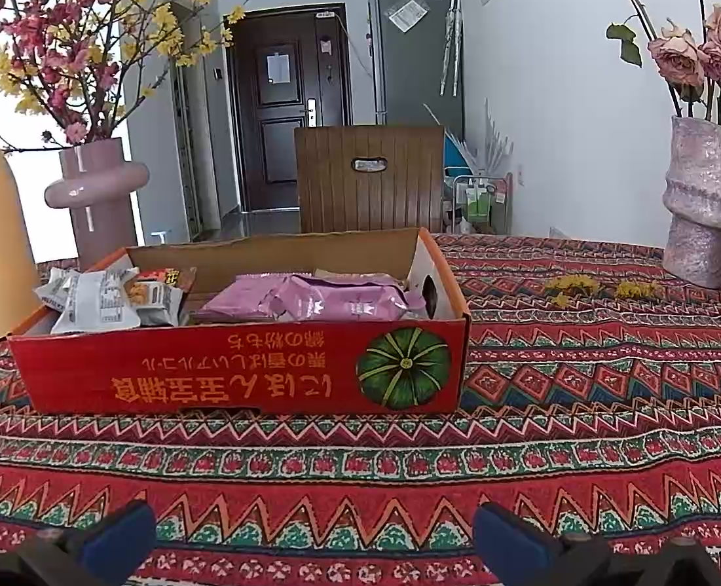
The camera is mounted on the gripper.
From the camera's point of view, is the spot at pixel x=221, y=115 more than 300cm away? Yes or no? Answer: Yes
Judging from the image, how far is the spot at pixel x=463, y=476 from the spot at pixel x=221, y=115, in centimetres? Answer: 450.9
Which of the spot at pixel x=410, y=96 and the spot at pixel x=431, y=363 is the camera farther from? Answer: spot at pixel x=410, y=96
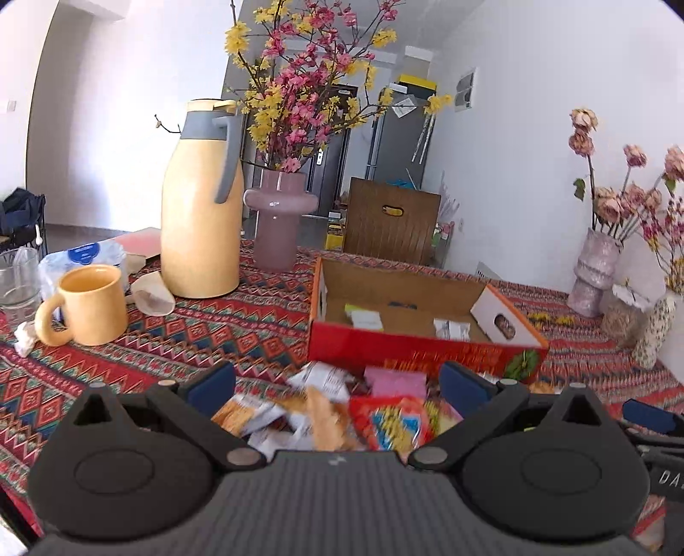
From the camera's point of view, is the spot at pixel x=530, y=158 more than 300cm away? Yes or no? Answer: No
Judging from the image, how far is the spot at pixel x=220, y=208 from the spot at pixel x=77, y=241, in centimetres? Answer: 318.7
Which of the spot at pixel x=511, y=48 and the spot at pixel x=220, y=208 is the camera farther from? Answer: spot at pixel x=511, y=48
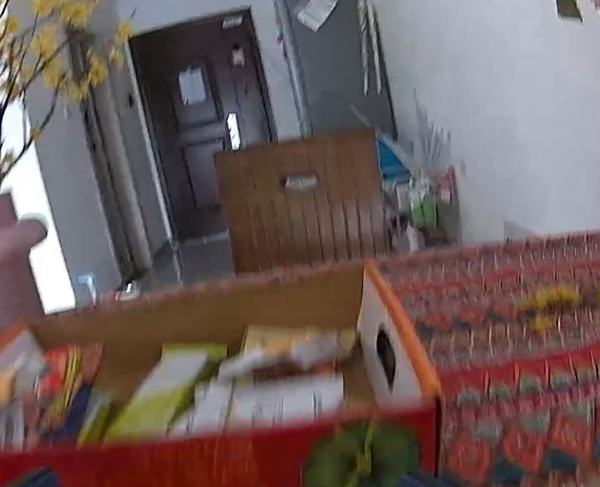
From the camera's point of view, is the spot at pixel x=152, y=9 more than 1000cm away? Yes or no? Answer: No
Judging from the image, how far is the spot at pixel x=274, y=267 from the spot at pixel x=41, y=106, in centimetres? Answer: 231.1
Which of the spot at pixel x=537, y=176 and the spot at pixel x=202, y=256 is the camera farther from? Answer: spot at pixel x=202, y=256
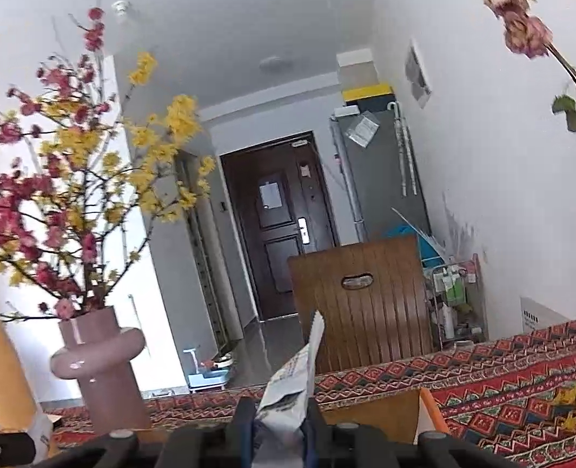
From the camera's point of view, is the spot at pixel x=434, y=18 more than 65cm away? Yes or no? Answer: Yes
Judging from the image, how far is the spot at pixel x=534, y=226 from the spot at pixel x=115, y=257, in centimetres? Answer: 260.9
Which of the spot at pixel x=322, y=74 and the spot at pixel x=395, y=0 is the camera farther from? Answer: spot at pixel x=322, y=74
